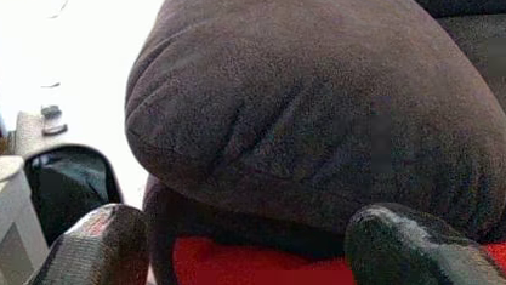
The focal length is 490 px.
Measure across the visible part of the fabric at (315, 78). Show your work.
Actual size ≈ 22.6 cm
Edge pixels: (146, 43), (505, 118)
Size in pixels = √((505 - 146)² + (118 - 43)²) = 367 px
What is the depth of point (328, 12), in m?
0.29
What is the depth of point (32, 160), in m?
0.86
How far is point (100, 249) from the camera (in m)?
0.08
